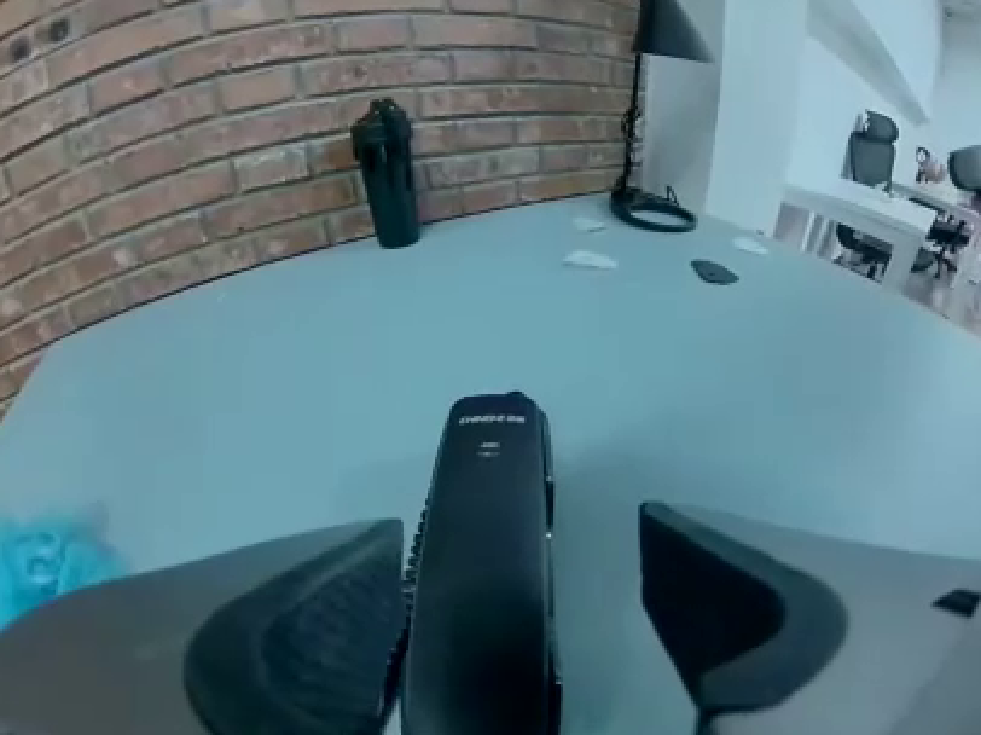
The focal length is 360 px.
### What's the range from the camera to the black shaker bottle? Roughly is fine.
44 cm

